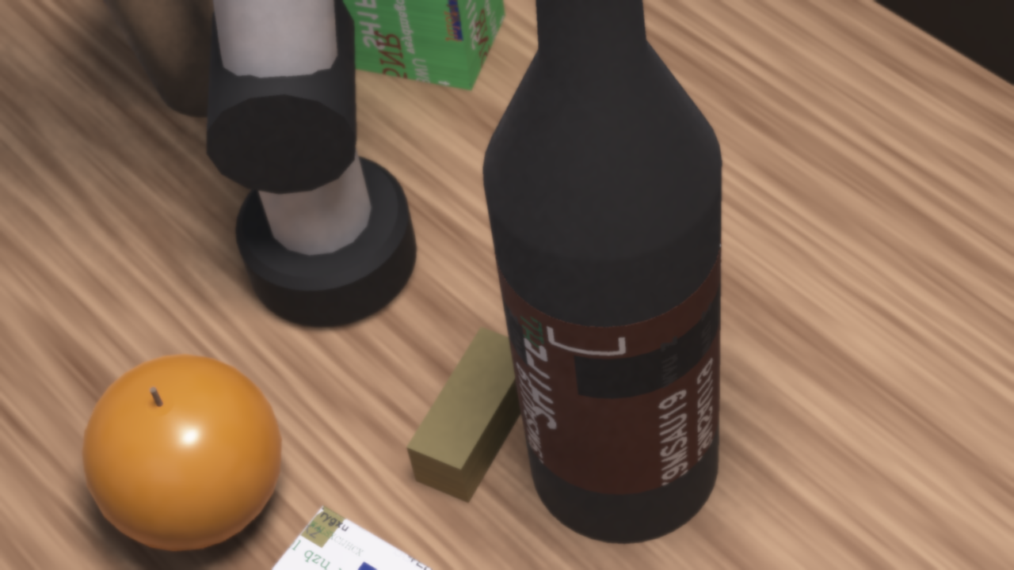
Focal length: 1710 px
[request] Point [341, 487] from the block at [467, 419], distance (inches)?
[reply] 2.5 inches
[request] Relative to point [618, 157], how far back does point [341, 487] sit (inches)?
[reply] 7.6 inches
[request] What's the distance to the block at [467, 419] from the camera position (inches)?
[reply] 26.7 inches
